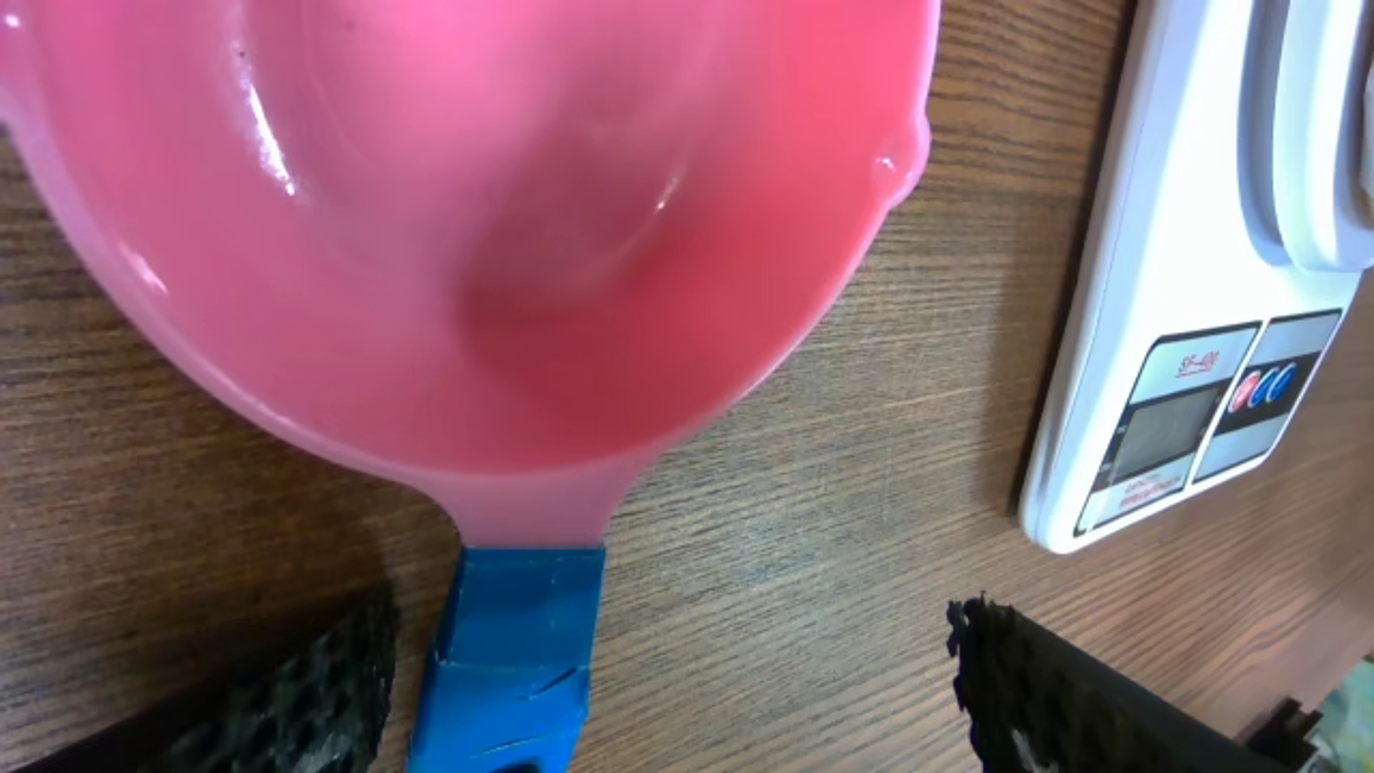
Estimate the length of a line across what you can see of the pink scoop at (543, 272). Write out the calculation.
Actual size ≈ 6.7 cm
Opposite edges: (93, 272), (851, 272)
Size in the image = 851 - 93 = 758 px
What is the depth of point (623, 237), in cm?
9.4
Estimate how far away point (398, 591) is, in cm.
9.8
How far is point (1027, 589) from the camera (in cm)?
21.2
